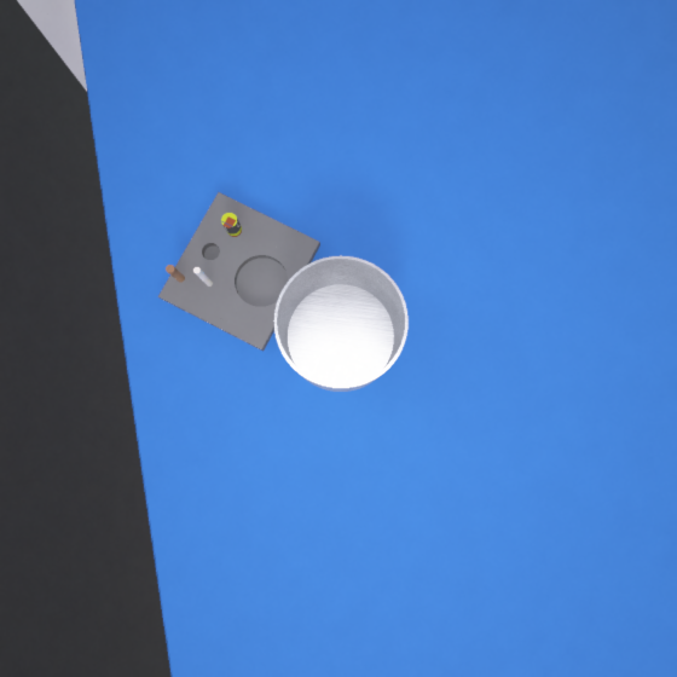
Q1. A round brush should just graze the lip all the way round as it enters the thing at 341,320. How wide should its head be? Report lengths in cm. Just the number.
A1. 10

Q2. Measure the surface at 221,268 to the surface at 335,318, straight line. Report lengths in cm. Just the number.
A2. 11

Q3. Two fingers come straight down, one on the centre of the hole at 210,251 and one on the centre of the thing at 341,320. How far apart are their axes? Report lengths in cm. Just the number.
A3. 14

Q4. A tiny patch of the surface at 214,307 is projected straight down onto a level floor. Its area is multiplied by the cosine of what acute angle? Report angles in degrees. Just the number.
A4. 0

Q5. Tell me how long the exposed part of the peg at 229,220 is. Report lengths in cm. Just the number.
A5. 2

